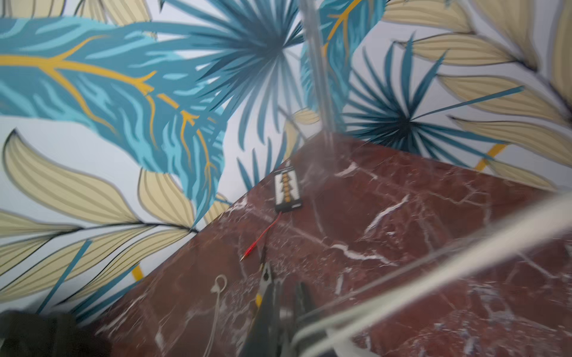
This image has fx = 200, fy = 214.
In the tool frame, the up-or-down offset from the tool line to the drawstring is 279 millimeters down.
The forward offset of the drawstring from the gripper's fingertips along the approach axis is 197 millimeters.
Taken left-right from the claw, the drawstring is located 134 millimeters to the left.
